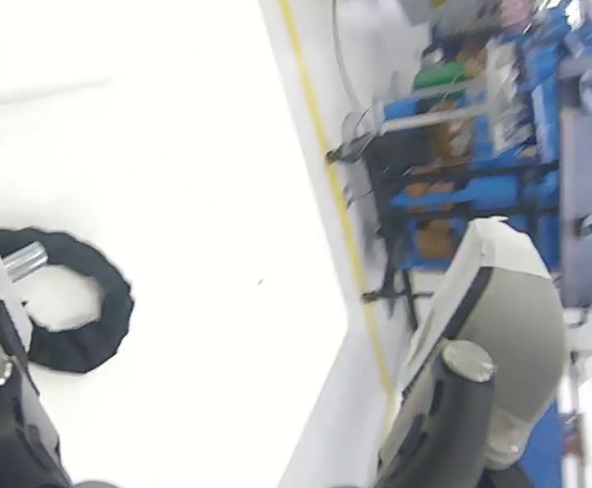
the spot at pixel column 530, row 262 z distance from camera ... 96 mm
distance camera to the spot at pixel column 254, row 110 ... 564 mm
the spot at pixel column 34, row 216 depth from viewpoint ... 297 mm
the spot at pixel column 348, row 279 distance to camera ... 2774 mm
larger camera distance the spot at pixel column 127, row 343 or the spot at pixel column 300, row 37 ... The spot at pixel column 300, row 37
